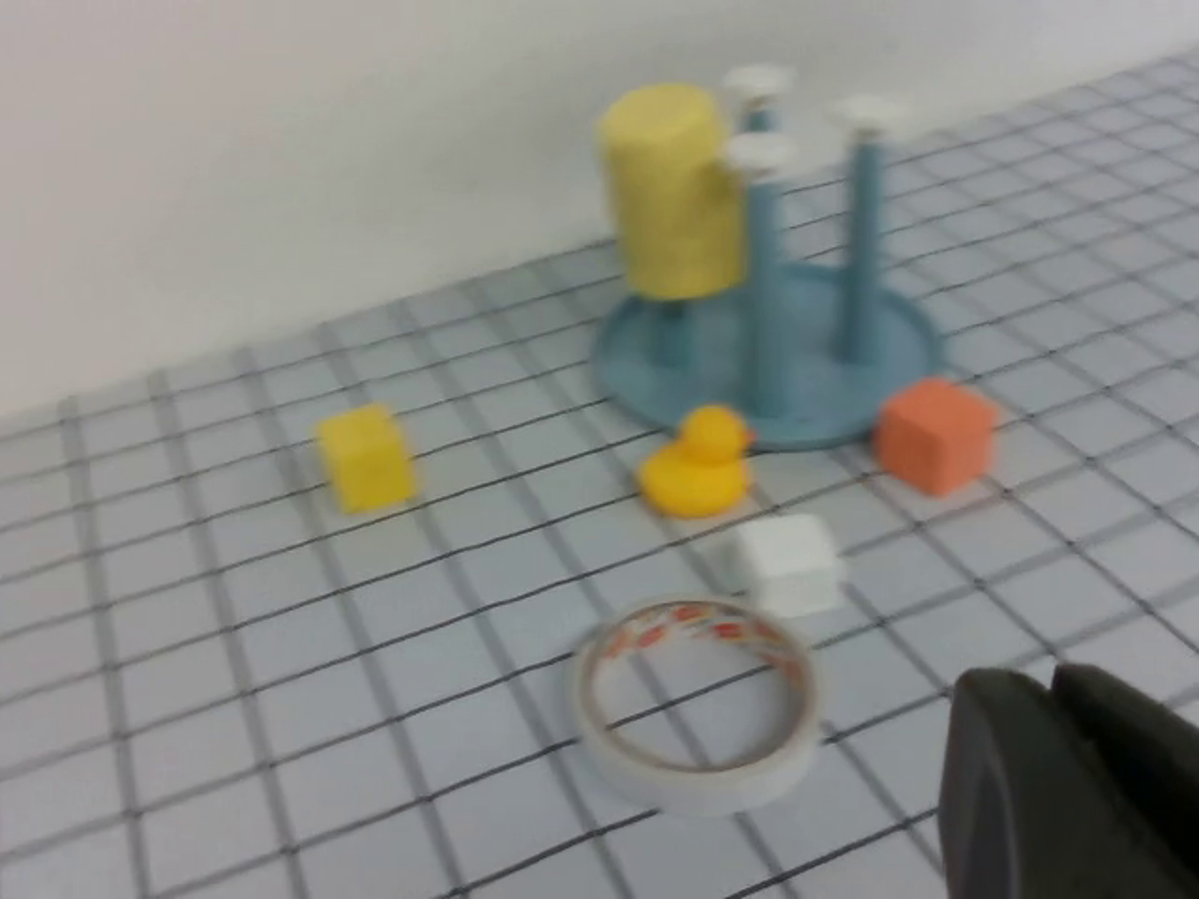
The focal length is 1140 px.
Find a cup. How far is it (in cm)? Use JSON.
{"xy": [673, 188], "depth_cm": 53.3}
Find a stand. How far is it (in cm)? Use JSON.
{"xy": [903, 358], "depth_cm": 61.2}
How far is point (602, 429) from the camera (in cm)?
58.0
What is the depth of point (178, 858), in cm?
38.9
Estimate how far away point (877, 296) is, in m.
0.591
